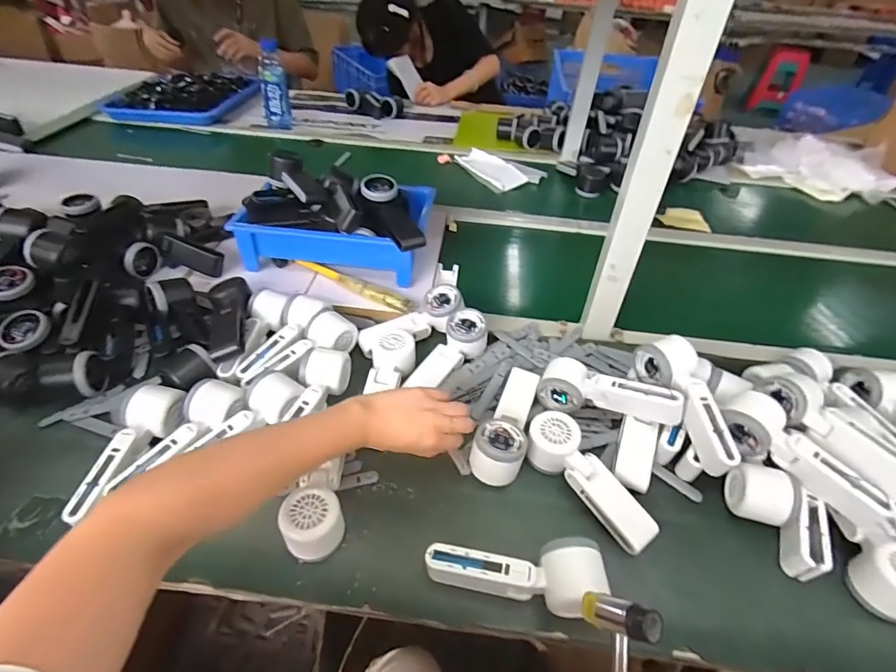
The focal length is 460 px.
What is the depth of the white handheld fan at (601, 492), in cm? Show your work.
Edges: (533, 417), (641, 551)
Physical size ≈ 18.9 cm
Size in pixels = √((641 - 533)² + (551 - 417)²) = 172 px
Depth = focal length × physical size / size in pixels = 460 × 18.9 / 172 = 50.5 cm
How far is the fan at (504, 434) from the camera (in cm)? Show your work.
Edges: (525, 369), (486, 484)
Physical size ≈ 14.7 cm
Size in pixels = √((525 - 486)² + (484 - 369)²) = 121 px
Depth = focal length × physical size / size in pixels = 460 × 14.7 / 121 = 55.9 cm
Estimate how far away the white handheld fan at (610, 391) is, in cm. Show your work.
Edges: (540, 379), (683, 408)
Physical size ≈ 18.1 cm
Size in pixels = √((683 - 540)² + (408 - 379)²) = 146 px
Depth = focal length × physical size / size in pixels = 460 × 18.1 / 146 = 57.0 cm
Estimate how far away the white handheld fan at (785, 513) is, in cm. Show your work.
Edges: (739, 465), (831, 571)
Physical size ≈ 14.8 cm
Size in pixels = √((831 - 739)² + (571 - 465)²) = 140 px
Depth = focal length × physical size / size in pixels = 460 × 14.8 / 140 = 48.6 cm
